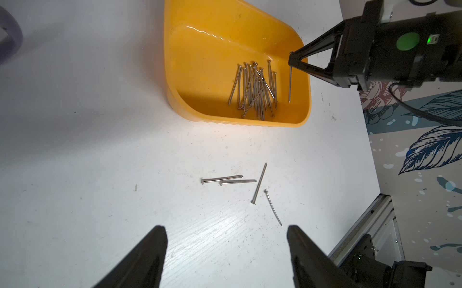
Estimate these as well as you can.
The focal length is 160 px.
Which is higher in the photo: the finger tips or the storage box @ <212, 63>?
the storage box @ <212, 63>
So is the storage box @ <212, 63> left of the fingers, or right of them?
left
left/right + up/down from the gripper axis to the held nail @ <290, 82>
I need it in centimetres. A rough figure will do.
right 11 cm; up 4 cm
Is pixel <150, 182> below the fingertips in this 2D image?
no
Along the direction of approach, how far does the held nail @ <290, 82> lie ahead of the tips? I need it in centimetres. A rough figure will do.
25 cm
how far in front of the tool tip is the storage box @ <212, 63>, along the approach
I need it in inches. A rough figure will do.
9 in
